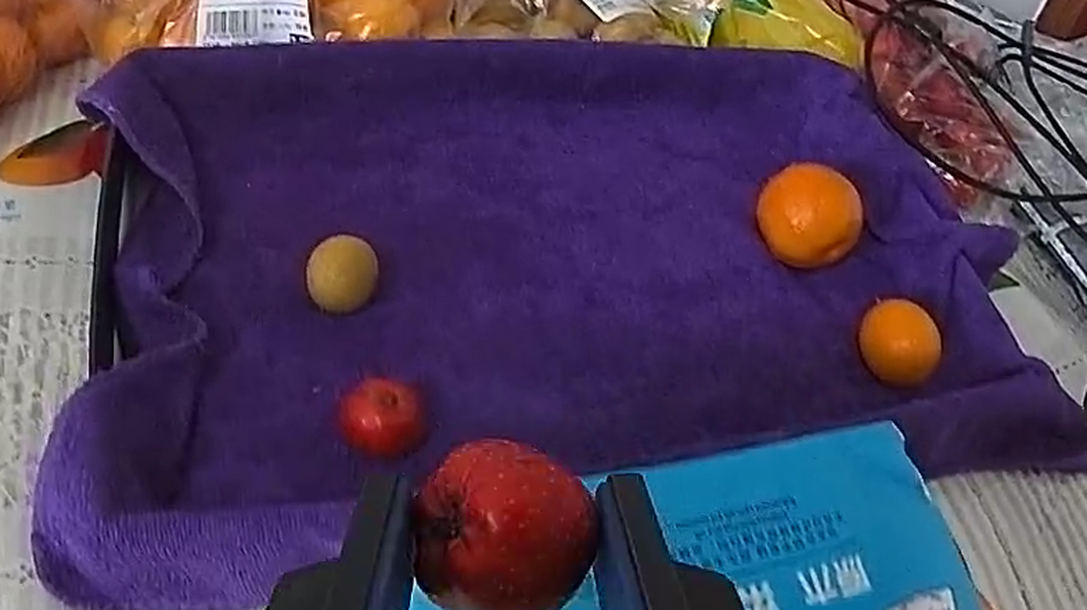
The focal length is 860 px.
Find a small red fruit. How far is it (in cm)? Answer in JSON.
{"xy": [382, 414], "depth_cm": 24.3}
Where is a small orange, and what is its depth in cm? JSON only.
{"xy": [902, 339], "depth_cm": 29.5}
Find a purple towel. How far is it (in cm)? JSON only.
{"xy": [517, 210], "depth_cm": 33.5}
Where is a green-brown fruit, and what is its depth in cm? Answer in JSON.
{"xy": [342, 275], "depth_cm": 27.5}
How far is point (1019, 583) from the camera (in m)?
0.26
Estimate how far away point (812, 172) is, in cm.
32.6
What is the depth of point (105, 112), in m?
0.28
